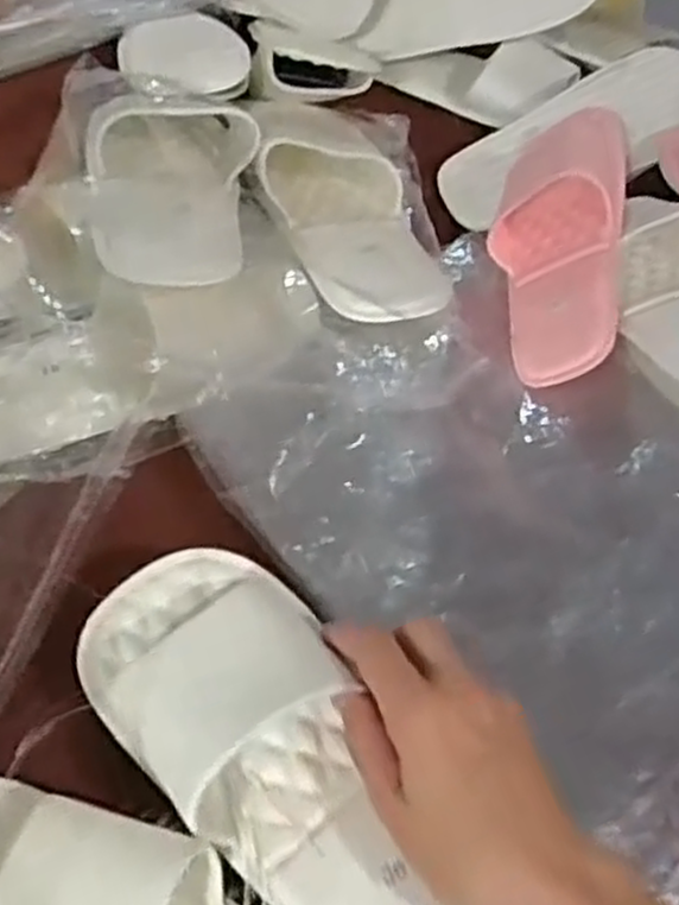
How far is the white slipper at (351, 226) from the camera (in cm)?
66.5
